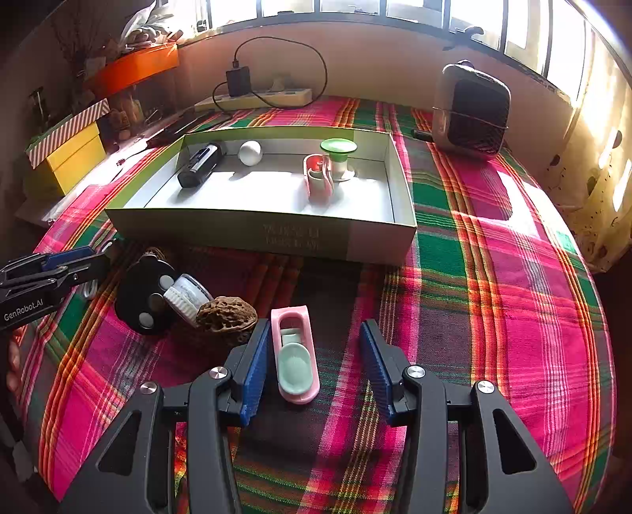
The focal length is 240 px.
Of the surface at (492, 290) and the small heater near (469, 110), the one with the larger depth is the small heater near (469, 110).
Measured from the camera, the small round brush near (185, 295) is 11.4 centimetres away.
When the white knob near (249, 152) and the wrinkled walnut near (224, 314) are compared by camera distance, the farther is the white knob.
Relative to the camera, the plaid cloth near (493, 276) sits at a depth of 14.9 centimetres.
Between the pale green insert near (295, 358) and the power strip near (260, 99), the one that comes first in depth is the pale green insert.
